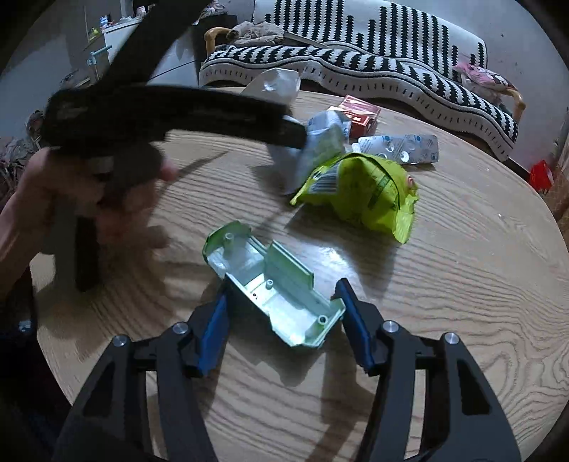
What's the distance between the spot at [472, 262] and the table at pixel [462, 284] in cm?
3.0
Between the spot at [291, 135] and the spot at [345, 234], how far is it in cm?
8.1
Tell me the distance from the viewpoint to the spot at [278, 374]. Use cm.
10.2
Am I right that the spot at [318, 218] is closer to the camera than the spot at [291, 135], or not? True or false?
false
